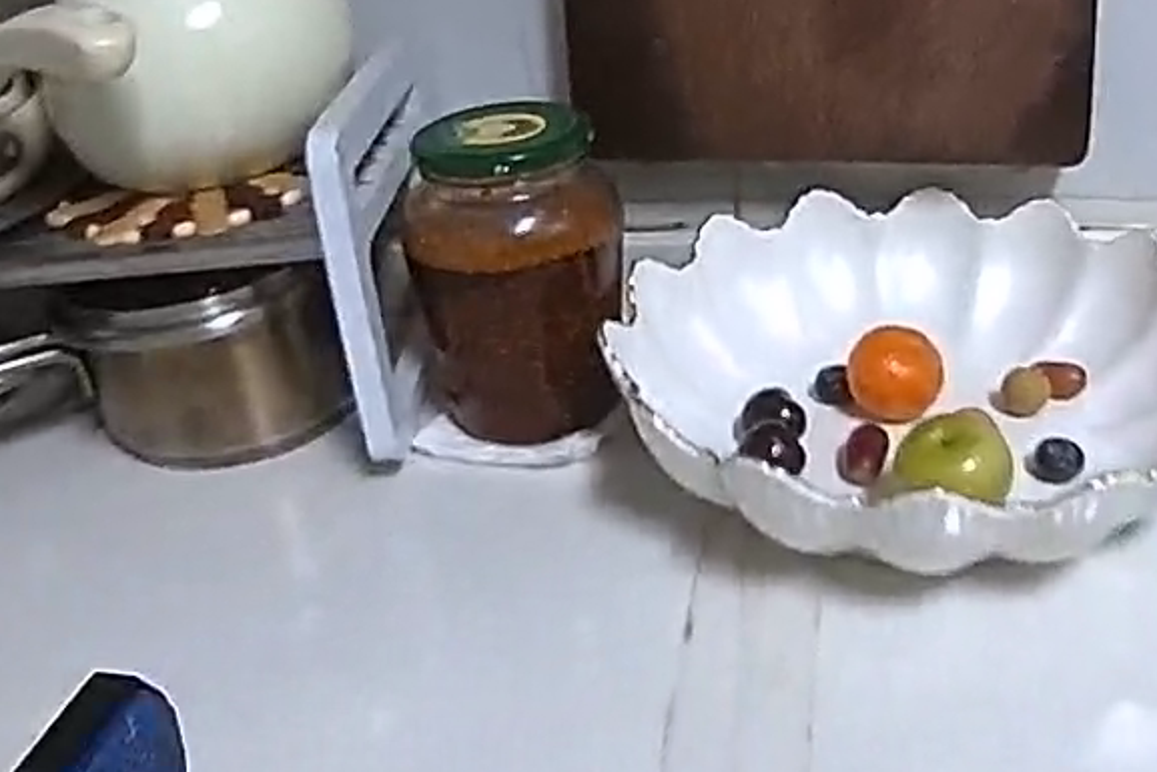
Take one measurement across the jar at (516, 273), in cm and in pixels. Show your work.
Physical span: about 9.4 cm
Edge pixels: (412, 273), (620, 273)
Span in the image = 620 - 412 = 208 px
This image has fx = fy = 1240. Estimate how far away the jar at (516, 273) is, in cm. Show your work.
Distance from the camera = focal length * physical span / span in the image = 1240 * 9.4 / 208 = 56.0 cm
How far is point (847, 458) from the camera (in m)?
0.530
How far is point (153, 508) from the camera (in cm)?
55.4
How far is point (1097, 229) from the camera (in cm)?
66.4
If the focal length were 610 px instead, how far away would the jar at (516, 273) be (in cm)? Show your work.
Distance from the camera = focal length * physical span / span in the image = 610 * 9.4 / 208 = 27.6 cm
